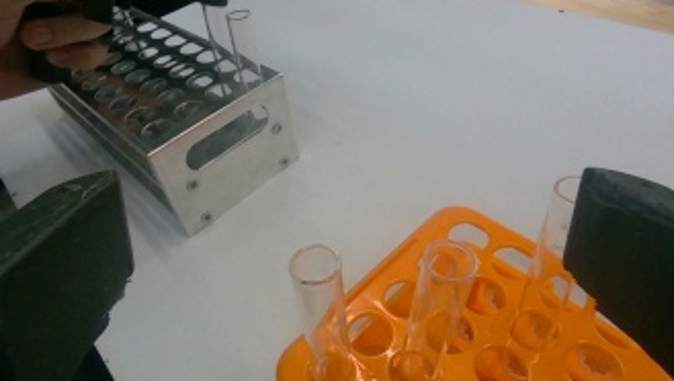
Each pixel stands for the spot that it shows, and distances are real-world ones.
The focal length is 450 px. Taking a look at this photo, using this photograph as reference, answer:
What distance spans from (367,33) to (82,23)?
0.278 m

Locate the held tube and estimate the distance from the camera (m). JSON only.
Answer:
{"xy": [216, 29], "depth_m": 0.271}

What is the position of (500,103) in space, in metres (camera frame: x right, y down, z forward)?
(0.129, -0.069, 0.358)

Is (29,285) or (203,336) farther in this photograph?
(203,336)

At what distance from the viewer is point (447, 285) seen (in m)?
0.119

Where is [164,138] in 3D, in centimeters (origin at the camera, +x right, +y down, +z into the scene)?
(-9.9, -3.0, 25.1)

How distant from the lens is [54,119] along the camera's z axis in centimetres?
41.6

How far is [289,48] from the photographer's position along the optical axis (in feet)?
1.519

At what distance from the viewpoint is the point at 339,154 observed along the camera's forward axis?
0.336 metres

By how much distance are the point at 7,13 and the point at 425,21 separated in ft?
1.217

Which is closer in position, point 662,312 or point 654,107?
point 662,312

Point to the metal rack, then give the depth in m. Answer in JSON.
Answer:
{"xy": [189, 136], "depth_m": 0.256}

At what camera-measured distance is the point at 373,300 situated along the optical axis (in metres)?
0.192

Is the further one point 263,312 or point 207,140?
point 207,140

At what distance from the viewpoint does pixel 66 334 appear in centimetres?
6.4

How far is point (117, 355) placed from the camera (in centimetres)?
23.7

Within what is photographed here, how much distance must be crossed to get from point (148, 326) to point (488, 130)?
0.268m

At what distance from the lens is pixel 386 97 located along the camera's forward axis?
38.2 centimetres

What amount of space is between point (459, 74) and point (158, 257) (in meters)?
0.287
